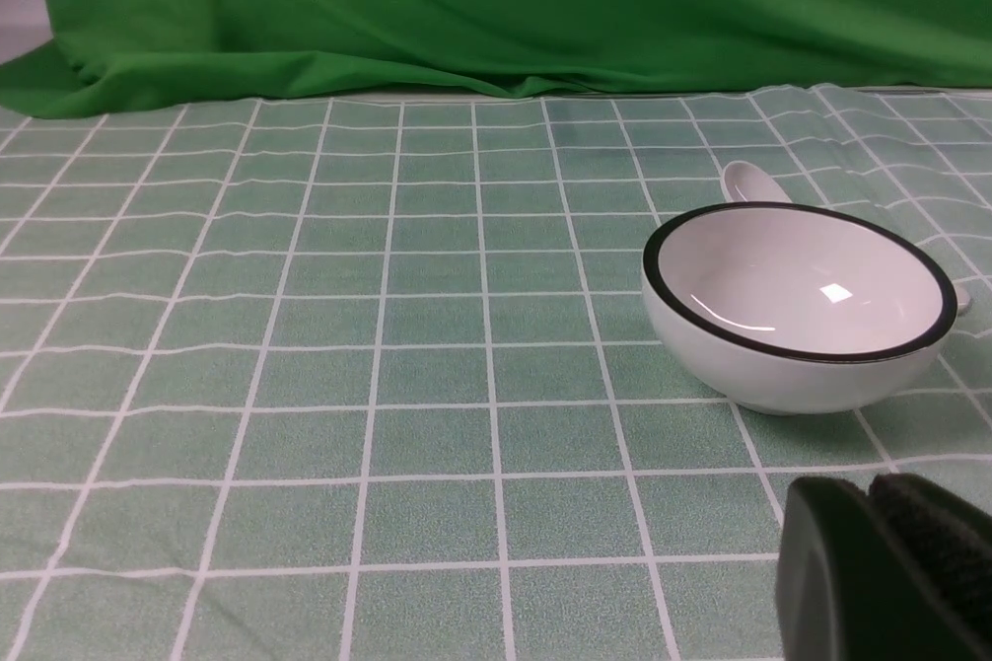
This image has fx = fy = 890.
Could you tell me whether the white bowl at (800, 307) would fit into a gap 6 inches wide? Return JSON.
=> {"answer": true}
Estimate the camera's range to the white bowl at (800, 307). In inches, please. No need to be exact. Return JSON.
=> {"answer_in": 14}
